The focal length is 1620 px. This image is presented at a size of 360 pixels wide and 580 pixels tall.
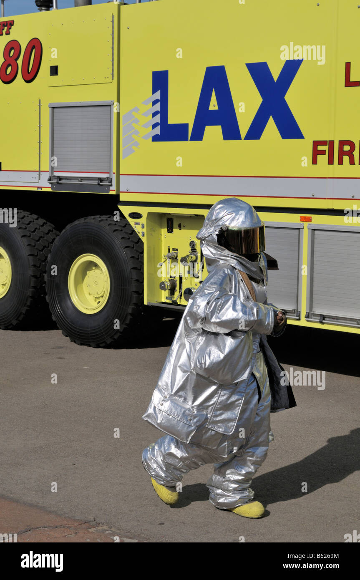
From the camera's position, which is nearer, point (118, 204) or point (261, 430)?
point (261, 430)

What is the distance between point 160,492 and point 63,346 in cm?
866

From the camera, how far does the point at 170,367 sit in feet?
27.8

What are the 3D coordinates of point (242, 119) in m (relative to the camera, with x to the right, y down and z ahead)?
(0.55, -1.49, 14.18)

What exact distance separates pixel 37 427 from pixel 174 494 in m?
3.13

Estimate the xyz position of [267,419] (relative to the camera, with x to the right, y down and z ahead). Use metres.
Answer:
(0.46, 0.68, 8.48)

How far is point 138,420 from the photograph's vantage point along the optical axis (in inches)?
473

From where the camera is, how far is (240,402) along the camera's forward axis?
820cm

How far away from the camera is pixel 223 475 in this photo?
28.1 feet

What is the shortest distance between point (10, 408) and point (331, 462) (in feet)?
10.5

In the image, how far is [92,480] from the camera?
9.63m

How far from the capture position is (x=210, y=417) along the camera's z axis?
8.19 meters

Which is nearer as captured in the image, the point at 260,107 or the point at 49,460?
the point at 49,460

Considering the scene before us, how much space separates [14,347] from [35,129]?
2.43m

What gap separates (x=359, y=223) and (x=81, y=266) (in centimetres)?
510

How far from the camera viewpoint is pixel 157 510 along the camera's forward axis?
8750mm

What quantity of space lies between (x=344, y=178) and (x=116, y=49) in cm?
391

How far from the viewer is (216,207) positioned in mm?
8539

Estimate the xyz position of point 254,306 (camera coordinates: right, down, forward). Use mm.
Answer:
(370, 82, 8016)

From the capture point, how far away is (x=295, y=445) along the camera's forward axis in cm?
1101
